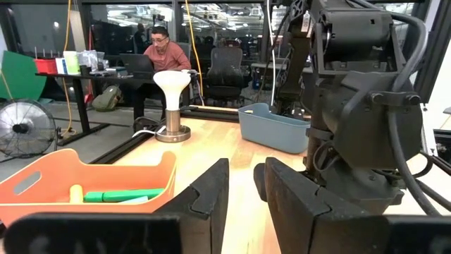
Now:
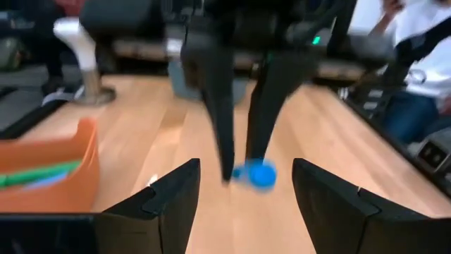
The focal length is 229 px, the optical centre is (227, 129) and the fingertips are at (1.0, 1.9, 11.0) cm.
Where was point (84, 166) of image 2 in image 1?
[167, 191]
